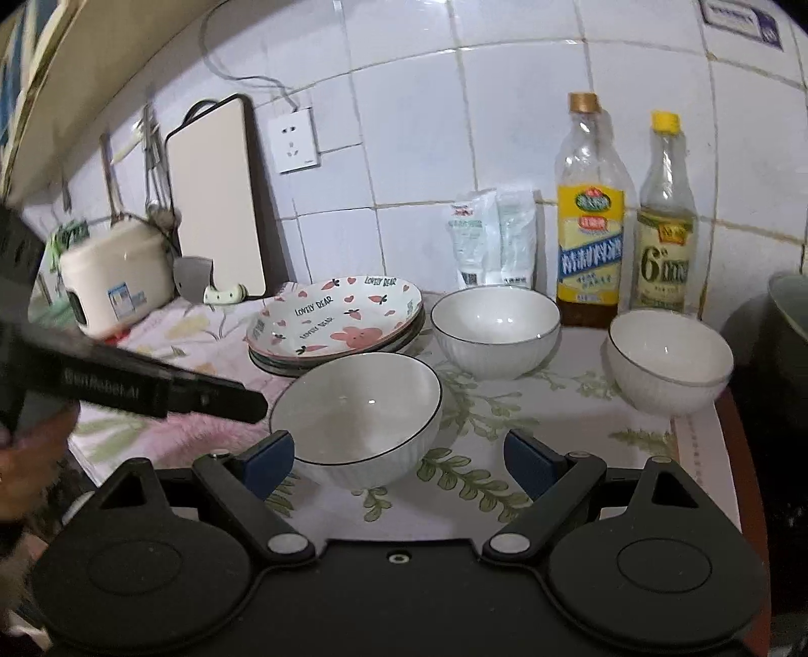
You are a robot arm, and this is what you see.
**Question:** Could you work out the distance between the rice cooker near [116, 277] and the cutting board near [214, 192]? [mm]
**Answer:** About 276 millimeters.

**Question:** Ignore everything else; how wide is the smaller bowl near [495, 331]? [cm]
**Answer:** Something like 10.5 centimeters.

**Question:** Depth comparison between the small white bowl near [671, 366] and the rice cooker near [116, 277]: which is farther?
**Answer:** The rice cooker is further.

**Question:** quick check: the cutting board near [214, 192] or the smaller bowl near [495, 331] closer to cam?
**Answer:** The smaller bowl, by the look of it.

